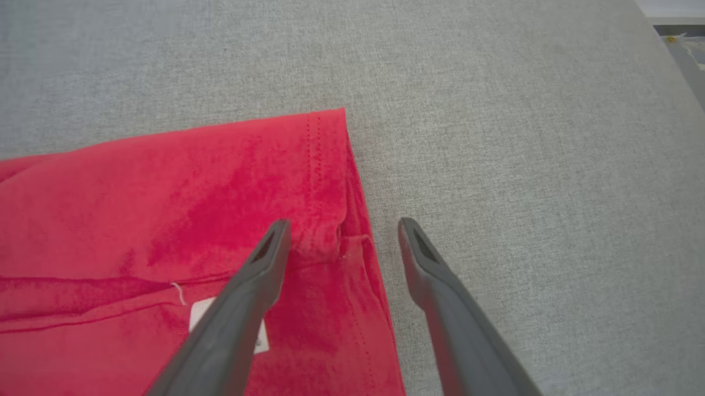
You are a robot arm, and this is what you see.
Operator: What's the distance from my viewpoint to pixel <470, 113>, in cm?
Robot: Close to 15.7 centimetres.
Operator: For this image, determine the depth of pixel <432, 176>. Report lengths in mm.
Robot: Maybe 146 millimetres.
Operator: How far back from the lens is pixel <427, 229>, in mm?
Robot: Somewhere near 141 millimetres.
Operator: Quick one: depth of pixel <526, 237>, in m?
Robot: Depth: 0.143 metres.
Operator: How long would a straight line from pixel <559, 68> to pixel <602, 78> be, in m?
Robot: Around 0.032 metres, point to point.
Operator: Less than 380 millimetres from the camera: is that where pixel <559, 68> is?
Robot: Yes.
